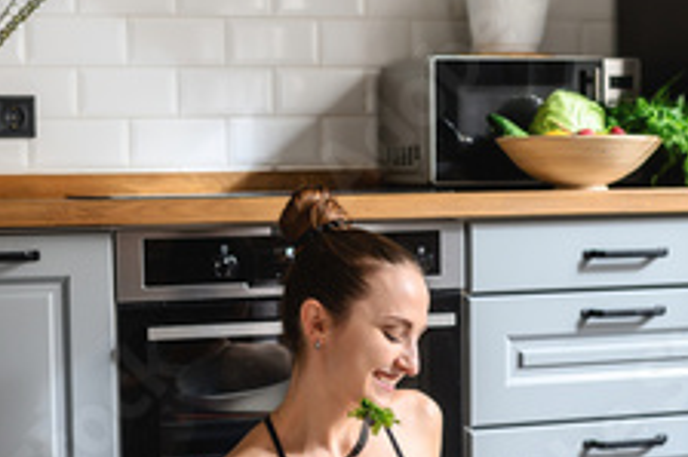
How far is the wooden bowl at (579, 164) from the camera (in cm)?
273.6
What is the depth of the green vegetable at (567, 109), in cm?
287.0
